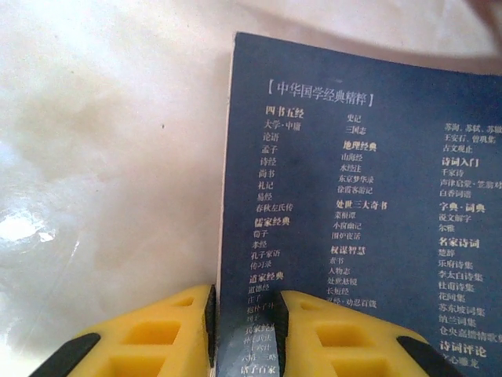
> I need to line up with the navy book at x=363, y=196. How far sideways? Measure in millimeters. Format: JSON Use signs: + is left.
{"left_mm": -34}
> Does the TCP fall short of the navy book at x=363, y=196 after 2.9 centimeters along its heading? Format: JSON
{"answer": false}
